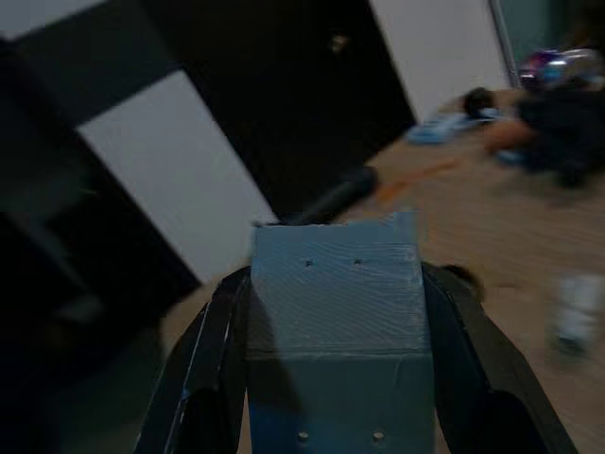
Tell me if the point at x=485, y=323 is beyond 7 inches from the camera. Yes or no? no
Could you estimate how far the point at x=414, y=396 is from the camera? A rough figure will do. around 9 centimetres
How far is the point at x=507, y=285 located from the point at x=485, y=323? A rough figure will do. around 34 centimetres
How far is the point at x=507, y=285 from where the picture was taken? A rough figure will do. around 38 centimetres
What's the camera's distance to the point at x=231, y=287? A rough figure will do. around 10 centimetres
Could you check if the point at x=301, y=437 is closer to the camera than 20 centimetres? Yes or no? yes
